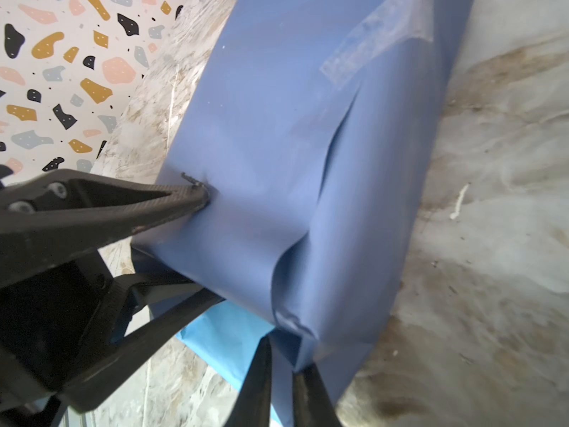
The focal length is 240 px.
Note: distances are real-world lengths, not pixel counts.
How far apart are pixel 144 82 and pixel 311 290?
596 mm

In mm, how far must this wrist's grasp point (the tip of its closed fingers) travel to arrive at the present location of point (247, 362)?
77

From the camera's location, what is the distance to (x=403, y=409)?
10.9 centimetres

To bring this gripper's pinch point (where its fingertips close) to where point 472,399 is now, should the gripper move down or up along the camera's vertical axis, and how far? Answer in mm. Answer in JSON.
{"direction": "down", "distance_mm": 21}

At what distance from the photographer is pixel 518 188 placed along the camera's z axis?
111 mm

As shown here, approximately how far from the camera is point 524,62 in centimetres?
12.6

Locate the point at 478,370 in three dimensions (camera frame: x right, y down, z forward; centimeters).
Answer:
(8.0, 6.0, 10.0)

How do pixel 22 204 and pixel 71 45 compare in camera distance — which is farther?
pixel 71 45

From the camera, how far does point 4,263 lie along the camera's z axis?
74 mm

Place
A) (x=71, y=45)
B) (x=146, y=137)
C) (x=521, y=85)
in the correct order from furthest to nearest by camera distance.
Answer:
(x=71, y=45) → (x=146, y=137) → (x=521, y=85)

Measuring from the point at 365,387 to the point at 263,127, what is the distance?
126mm

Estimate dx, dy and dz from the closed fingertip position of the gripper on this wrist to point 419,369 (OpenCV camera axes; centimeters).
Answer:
(6.3, 1.7, 1.5)

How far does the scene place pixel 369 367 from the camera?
0.12 m

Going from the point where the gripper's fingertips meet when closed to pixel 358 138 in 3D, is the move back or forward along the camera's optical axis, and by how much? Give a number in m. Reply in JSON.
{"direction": "back", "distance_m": 0.019}

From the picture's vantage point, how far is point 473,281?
4.31 inches

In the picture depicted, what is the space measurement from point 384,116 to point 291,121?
0.04 meters

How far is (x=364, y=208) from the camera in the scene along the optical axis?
0.239 feet

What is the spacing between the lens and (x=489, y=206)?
115 millimetres

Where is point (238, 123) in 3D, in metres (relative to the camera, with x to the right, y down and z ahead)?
(-0.023, -0.041, 0.116)

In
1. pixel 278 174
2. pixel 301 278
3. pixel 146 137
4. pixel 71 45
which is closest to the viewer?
pixel 301 278

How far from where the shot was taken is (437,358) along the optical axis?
10.8 cm

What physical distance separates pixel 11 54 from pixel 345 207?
2.258ft

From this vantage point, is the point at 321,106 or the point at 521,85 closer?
the point at 321,106

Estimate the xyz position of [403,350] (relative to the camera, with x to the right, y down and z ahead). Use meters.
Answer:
(0.057, 0.061, 0.116)

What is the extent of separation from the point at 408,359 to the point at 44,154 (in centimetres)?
72.5

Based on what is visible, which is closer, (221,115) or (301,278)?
(301,278)
